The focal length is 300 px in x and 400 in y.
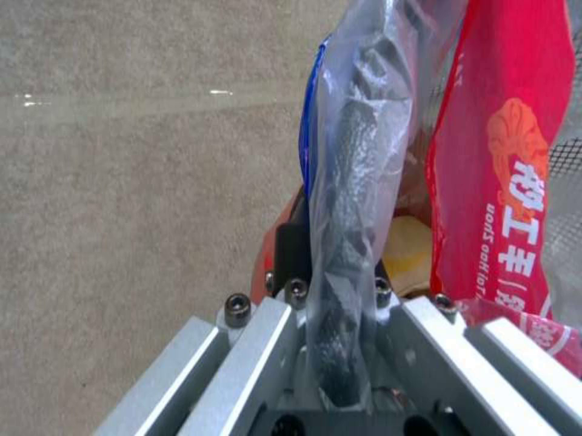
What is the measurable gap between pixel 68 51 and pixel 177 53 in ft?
0.552

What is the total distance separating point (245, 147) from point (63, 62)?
0.988 ft

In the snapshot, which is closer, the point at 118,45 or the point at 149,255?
the point at 149,255

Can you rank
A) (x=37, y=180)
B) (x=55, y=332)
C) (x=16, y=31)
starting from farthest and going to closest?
(x=16, y=31), (x=37, y=180), (x=55, y=332)

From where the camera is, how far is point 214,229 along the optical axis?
0.453 m

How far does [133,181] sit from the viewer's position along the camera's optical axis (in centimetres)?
43.8

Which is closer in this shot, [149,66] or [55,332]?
[55,332]

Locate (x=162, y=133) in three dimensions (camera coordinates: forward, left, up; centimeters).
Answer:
(47.8, 20.8, 10.1)

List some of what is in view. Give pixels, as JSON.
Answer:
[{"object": "crinkly clear bag", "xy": [354, 163]}]

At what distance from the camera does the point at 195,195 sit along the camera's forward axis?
0.461 metres

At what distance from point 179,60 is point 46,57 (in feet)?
0.650

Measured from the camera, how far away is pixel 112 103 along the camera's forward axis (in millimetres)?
467

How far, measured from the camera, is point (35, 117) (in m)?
0.424

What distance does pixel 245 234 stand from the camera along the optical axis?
0.468 m

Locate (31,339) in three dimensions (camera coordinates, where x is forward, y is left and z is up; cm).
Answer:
(34.3, 30.4, -10.8)

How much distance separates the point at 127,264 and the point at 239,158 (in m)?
0.214

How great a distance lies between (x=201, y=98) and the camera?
20.63 inches

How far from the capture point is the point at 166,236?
42.7 centimetres
